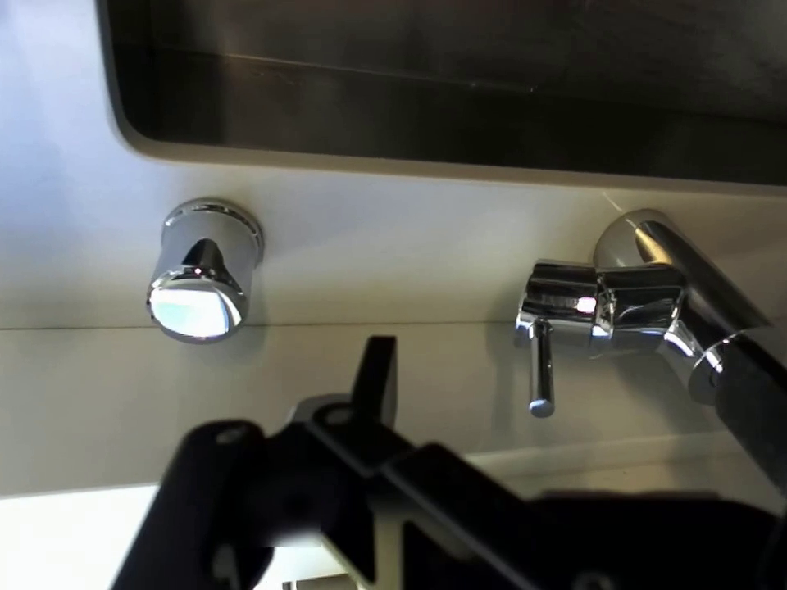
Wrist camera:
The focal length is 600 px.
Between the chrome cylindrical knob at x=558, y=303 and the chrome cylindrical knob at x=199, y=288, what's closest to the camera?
The chrome cylindrical knob at x=199, y=288, it seems.
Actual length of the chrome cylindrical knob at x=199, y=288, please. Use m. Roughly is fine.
around 0.07 m
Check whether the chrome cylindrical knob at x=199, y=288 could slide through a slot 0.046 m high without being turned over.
no
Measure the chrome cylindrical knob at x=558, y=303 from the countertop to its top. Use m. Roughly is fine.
It's 0.12 m tall.
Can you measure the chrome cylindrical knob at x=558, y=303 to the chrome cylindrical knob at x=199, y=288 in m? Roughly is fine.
About 0.16 m apart.
